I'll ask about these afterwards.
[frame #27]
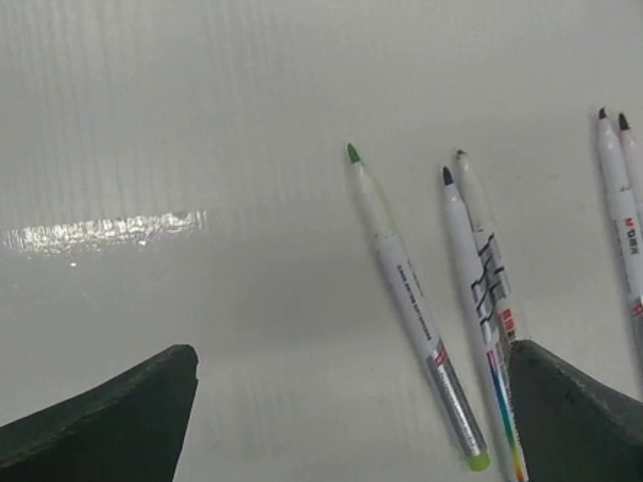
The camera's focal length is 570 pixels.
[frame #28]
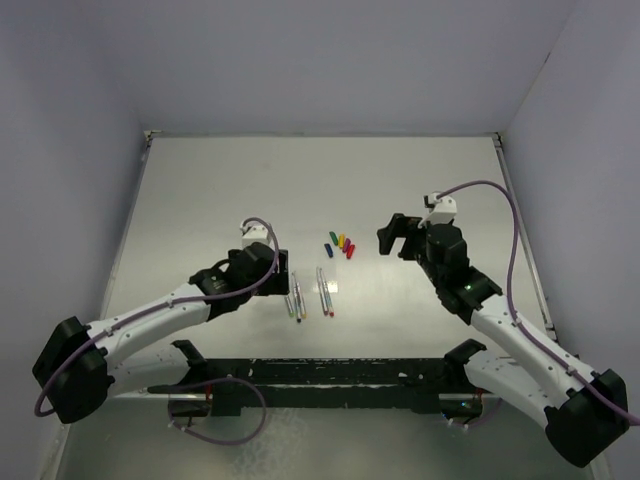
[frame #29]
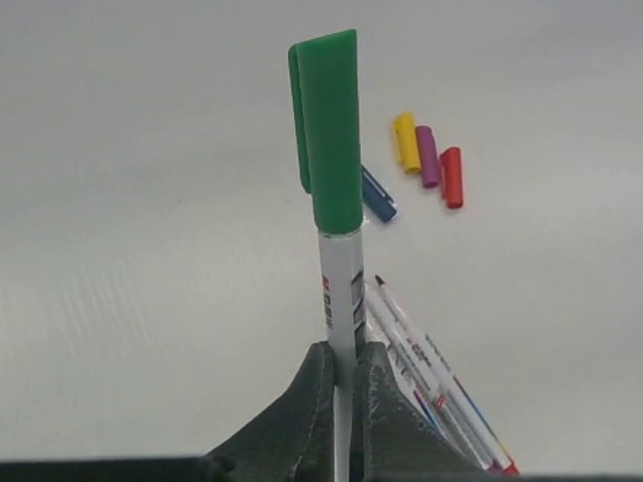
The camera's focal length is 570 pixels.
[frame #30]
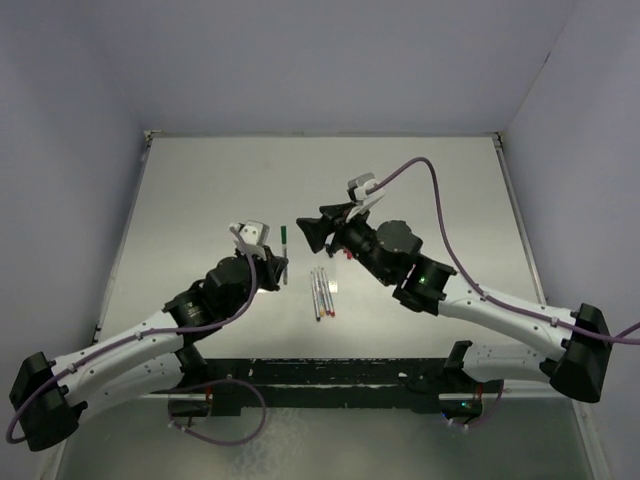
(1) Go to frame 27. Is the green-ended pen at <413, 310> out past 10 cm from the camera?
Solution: yes
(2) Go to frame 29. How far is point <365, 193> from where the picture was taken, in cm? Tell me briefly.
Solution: 34.4 cm or so.
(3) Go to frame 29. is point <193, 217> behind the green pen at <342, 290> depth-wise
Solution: yes
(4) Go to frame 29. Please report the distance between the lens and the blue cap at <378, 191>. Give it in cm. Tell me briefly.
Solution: 34.3 cm, roughly.
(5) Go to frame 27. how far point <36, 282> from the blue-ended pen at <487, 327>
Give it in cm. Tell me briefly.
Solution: My estimate is 16.4 cm.
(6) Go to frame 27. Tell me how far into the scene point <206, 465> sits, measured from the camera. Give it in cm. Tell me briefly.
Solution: Its depth is about 21.3 cm.
